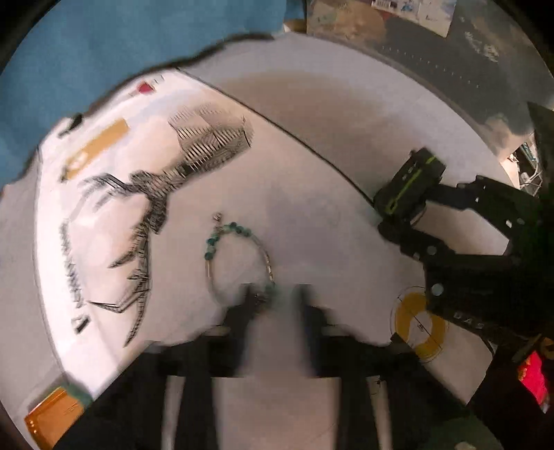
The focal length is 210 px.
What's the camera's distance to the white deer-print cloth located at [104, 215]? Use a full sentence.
Looking through the camera, the white deer-print cloth located at [104, 215] is about 150 mm away.
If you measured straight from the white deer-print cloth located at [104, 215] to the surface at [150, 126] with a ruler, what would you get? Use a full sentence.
The 3D distance between the white deer-print cloth located at [104, 215] and the surface at [150, 126] comes to 122 mm.
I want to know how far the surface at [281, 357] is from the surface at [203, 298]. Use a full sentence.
Between the surface at [281, 357] and the surface at [203, 298], the distance is 61 mm.
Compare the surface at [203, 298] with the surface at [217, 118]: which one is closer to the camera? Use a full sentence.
Of the surface at [203, 298] and the surface at [217, 118], the shallower in depth is the surface at [203, 298].
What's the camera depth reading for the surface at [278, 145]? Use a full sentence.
The distance between the lens and the surface at [278, 145] is 181 mm.
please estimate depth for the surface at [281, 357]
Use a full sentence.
From the viewpoint of this photo, the surface at [281, 357] is 114 mm away.
